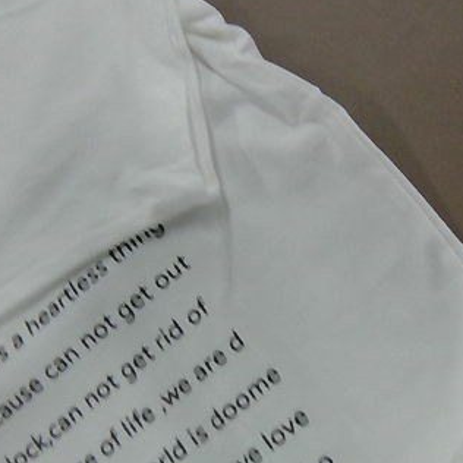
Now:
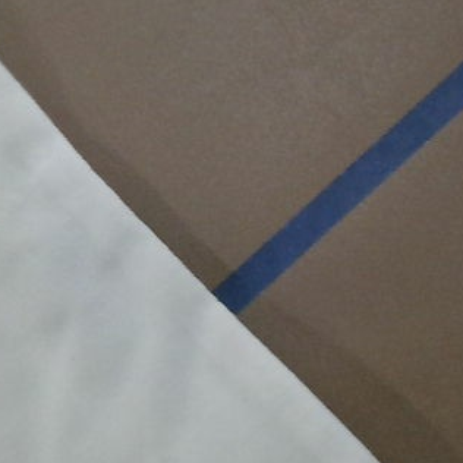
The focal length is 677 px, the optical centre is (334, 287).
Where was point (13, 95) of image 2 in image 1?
out of view
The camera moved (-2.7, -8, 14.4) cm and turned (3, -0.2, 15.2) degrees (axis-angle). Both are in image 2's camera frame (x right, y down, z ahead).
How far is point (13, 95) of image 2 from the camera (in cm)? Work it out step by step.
Match in image 1: out of view, so can't triangulate
Depth by eye: about 20.9 cm
